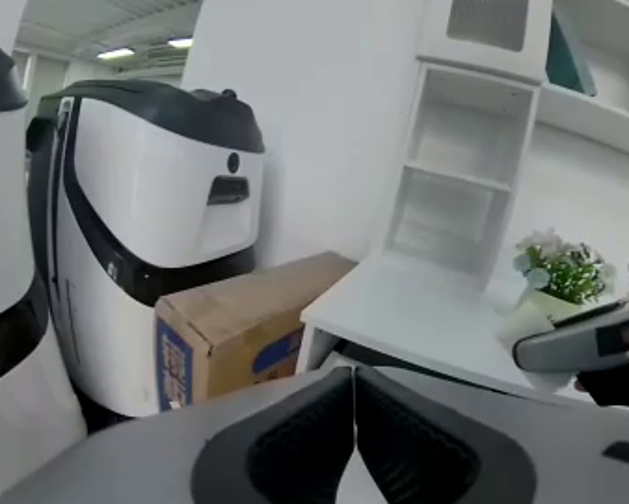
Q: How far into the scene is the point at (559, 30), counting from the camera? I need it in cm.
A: ~39.2 cm
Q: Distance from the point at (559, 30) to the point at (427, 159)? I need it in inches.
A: ~20.4 in
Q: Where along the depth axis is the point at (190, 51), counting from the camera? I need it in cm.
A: ~115.4 cm
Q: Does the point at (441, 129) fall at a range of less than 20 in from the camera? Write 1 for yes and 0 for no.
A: 0
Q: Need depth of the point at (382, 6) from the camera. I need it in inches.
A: ~29.3 in
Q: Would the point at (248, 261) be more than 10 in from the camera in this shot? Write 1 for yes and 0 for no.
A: 1
